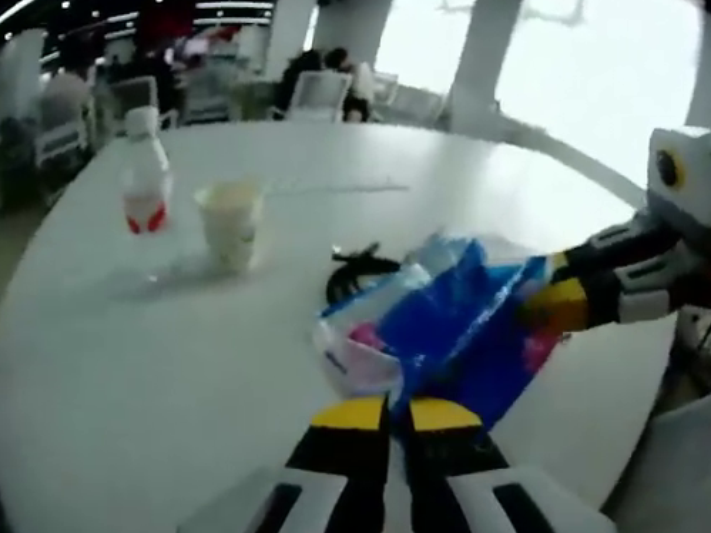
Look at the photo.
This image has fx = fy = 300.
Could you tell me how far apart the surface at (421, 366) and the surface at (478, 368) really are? Best guess: 3.1 cm.
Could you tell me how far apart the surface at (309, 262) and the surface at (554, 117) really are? Best guess: 254.2 cm.
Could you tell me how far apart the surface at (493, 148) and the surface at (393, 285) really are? Best guess: 136.9 cm.
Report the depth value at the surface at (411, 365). 12.6 cm.
